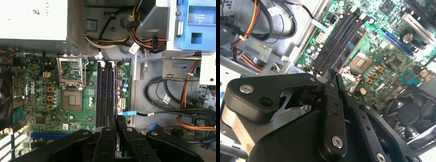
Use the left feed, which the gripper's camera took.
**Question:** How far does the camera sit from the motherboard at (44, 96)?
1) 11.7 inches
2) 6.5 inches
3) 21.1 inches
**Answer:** 1

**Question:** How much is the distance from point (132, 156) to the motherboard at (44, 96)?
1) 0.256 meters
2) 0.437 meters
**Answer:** 1

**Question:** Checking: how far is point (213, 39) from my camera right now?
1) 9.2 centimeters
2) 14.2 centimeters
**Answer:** 2

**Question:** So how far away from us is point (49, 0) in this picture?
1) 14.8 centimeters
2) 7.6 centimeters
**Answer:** 1

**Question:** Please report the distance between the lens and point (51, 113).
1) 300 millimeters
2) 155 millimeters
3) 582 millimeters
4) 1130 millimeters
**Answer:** 1

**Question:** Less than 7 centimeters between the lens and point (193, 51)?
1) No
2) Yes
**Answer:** 1

